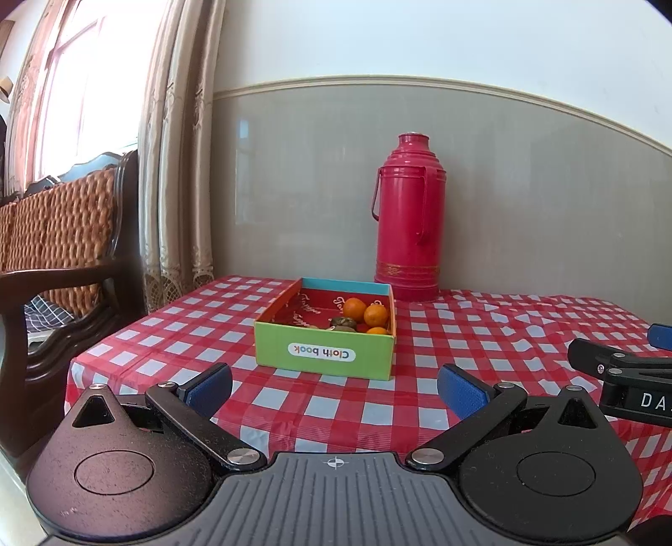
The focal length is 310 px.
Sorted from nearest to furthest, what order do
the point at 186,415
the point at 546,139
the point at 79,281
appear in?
the point at 186,415, the point at 79,281, the point at 546,139

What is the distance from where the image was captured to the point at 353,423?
0.923 feet

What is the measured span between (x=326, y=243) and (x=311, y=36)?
621 millimetres

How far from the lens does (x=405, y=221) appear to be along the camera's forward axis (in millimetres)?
613

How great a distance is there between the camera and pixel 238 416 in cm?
28.2

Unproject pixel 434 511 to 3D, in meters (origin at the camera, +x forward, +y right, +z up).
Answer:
(0.044, 0.018, -0.040)

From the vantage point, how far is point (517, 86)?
61.4 cm

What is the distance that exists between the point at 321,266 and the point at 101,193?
735mm

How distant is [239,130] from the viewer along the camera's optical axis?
78.1 centimetres

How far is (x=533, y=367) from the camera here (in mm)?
369

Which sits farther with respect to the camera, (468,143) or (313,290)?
(468,143)

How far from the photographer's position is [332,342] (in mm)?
350

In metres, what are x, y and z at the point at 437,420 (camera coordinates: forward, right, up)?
(0.281, 0.102, -0.130)

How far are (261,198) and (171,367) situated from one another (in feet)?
1.907

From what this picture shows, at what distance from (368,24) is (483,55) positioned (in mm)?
332

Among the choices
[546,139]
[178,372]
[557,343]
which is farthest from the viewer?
[546,139]

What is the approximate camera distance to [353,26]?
2.143 feet

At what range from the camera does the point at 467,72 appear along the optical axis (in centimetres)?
63.5

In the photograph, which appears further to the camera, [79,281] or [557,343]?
[79,281]

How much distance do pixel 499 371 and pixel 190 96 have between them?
947 mm

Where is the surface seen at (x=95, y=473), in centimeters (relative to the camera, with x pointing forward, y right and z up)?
(4.2, -5.0, -3.8)

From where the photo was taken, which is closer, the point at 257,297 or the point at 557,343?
the point at 557,343

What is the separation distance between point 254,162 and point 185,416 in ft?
2.751
